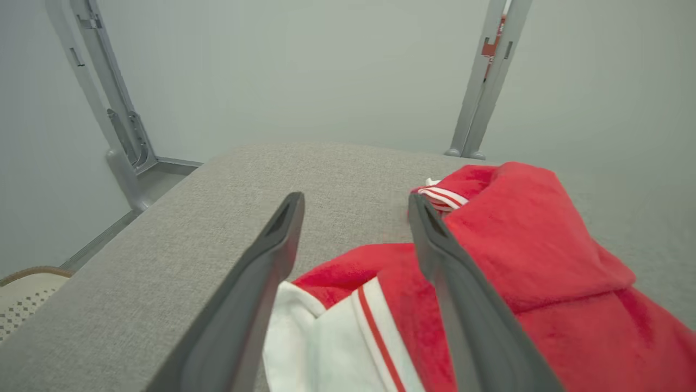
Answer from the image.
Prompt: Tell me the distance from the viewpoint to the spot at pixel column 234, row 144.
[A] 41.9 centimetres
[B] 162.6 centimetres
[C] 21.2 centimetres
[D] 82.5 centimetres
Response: D

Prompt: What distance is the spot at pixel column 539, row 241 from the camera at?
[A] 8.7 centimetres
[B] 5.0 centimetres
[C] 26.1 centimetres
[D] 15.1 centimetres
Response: D

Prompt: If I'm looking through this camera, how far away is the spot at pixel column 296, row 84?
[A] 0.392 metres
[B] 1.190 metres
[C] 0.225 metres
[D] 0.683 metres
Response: D

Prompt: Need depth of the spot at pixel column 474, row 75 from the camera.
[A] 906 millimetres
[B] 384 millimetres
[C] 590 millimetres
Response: C

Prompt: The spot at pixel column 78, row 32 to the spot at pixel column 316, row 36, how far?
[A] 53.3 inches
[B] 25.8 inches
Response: B

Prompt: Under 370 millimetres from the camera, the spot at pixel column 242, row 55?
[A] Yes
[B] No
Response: B

